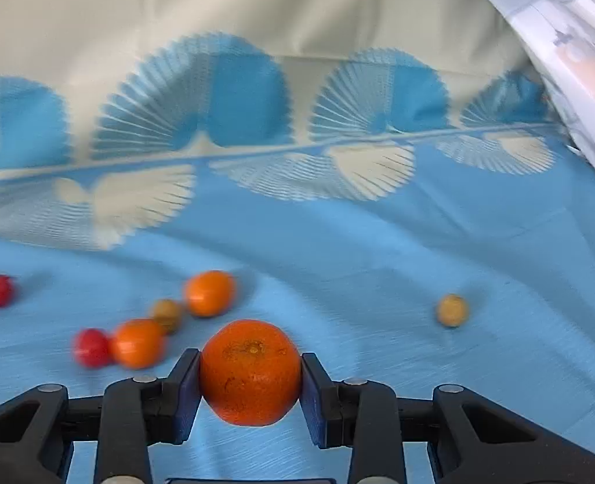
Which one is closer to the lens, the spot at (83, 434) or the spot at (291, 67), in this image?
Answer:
the spot at (83, 434)
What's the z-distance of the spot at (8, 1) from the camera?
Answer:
15.6 inches
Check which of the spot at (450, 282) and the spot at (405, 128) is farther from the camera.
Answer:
the spot at (405, 128)
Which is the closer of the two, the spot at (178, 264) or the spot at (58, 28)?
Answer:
the spot at (178, 264)
